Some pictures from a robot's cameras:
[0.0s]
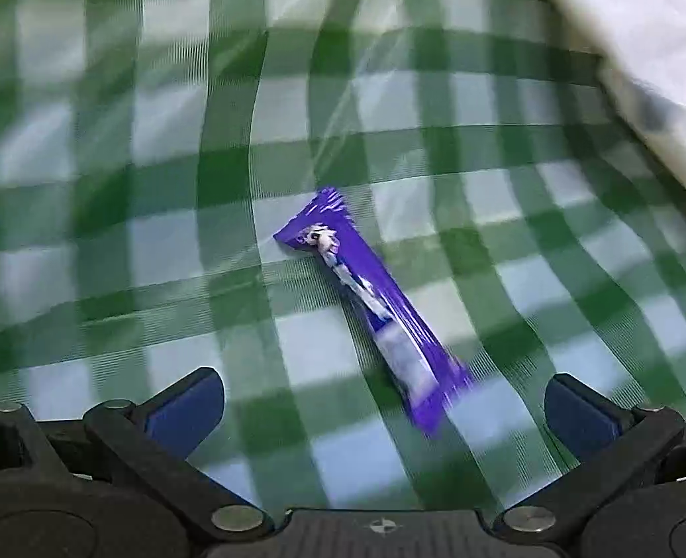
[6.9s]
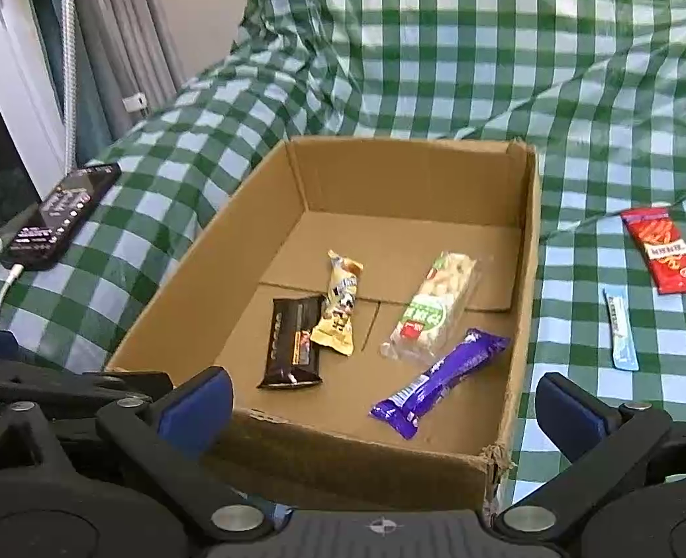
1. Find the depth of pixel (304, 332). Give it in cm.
43.0 centimeters.
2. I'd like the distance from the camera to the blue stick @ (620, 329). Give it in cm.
40.1 centimeters.
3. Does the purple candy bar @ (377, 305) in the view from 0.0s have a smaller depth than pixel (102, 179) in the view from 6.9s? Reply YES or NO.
YES.
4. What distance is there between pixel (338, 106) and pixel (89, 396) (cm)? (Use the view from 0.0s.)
17.7 centimeters.
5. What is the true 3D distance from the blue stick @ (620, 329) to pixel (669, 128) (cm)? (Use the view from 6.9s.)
33.1 centimeters.
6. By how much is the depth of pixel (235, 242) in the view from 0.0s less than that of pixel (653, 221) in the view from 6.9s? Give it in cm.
26.8 centimeters.
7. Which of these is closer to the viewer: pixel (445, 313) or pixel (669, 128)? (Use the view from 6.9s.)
Pixel (445, 313).
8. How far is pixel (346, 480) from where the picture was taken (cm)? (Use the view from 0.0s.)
18.2 centimeters.
